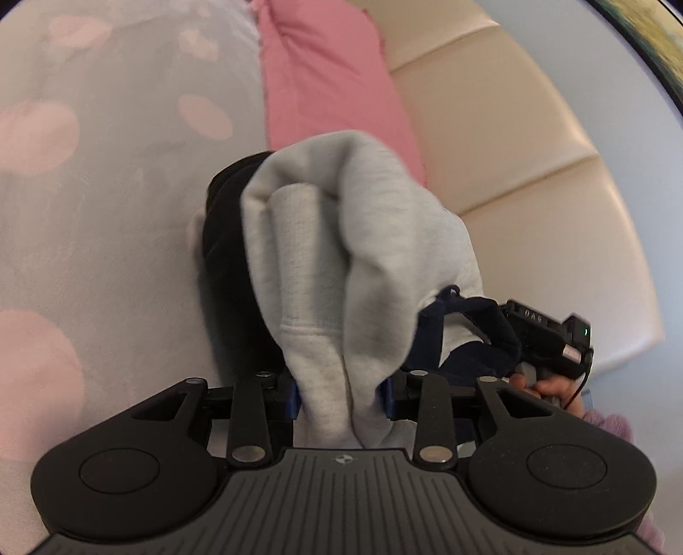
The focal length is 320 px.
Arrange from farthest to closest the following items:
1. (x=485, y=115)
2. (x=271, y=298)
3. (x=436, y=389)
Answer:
(x=485, y=115) > (x=271, y=298) > (x=436, y=389)

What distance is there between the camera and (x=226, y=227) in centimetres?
16.8

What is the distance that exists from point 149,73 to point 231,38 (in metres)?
0.250

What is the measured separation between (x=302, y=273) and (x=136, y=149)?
6.75 inches

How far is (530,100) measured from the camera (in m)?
0.580

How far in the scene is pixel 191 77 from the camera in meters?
0.254

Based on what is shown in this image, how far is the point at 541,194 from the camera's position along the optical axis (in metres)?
0.592

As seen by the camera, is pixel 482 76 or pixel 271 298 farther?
pixel 482 76

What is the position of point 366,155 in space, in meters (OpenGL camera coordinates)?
(0.008, 0.047, -0.111)

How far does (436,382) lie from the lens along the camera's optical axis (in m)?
0.093

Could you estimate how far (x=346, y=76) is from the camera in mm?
481

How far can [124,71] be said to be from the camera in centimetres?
17.5

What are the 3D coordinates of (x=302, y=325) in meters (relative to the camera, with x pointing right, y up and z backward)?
(-0.016, -0.016, -0.119)

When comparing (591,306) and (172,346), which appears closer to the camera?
(172,346)

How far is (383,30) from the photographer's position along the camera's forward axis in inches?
28.90

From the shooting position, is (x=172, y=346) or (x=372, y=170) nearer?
(x=372, y=170)

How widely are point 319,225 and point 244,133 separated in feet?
0.832

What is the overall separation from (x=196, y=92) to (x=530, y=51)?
0.919 meters

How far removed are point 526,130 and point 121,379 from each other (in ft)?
2.693

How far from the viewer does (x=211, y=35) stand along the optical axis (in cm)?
31.4

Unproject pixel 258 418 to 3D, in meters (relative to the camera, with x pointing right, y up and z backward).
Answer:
(-0.022, -0.034, -0.074)

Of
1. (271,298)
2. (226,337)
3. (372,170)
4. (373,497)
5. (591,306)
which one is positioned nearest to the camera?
(373,497)

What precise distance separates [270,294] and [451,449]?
95mm
